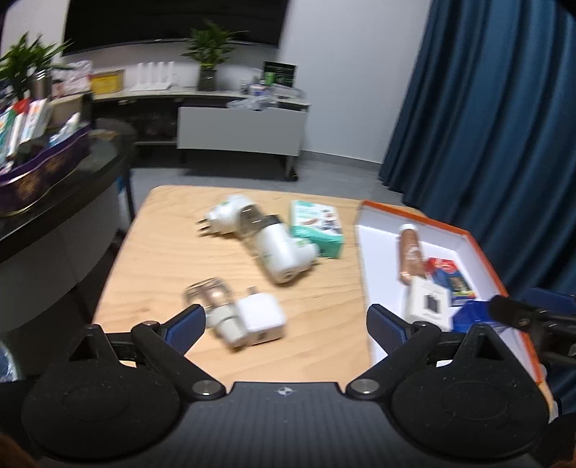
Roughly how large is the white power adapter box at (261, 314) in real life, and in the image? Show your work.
Actual span ≈ 5.0 cm
Edge pixels: (255, 292), (268, 341)
Span in pixels = sqrt((268 - 255)^2 + (341 - 292)^2) = 51 px
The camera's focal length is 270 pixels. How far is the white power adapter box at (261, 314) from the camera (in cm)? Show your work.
Depth = focal length * actual span / span in pixels = 270 * 5.0 / 51 = 26.5 cm
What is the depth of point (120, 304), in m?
0.260
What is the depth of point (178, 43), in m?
1.155
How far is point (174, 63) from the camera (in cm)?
123.5
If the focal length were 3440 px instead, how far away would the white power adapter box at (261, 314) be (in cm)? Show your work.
Depth = focal length * actual span / span in pixels = 3440 * 5.0 / 51 = 337.3 cm
